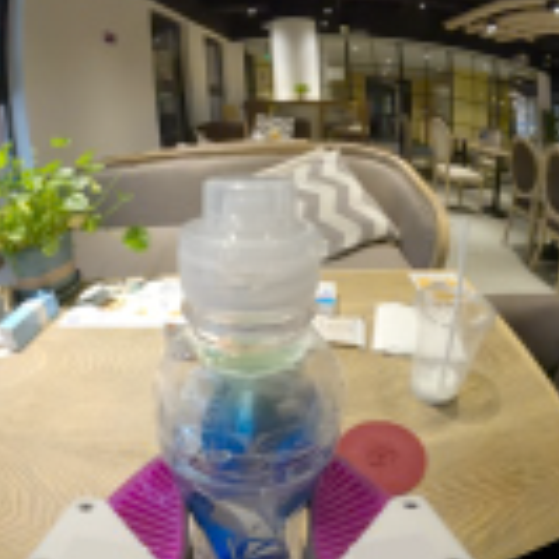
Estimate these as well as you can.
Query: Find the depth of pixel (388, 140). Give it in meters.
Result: around 5.800 meters
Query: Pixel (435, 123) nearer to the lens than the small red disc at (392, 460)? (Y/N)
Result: N
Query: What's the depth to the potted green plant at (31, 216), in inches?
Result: around 19.0 inches
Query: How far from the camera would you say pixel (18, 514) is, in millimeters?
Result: around 217 millimeters
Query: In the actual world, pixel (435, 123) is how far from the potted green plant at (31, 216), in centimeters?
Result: around 380.0 centimeters
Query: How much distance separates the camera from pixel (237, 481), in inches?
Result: around 3.2 inches
